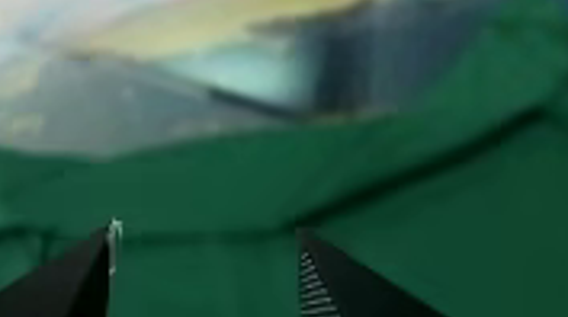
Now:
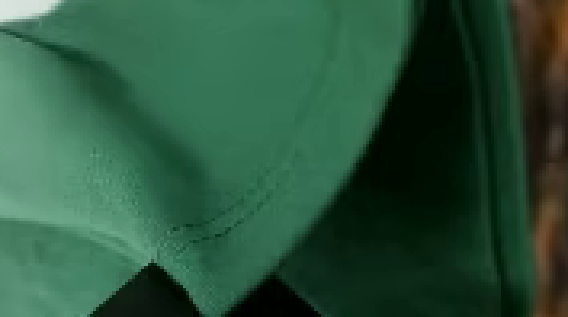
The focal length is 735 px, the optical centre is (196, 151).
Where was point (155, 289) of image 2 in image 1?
on the gripper
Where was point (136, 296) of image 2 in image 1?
on the gripper
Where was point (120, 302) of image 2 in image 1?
on the gripper
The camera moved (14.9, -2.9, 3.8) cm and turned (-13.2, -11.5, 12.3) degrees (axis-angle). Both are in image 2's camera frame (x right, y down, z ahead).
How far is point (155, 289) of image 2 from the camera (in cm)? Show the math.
In image 1: it moves with the camera, so can't triangulate
Depth by eye: about 15.3 cm
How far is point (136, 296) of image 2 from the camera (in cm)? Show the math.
In image 1: it moves with the camera, so can't triangulate
Depth by eye: about 15.1 cm
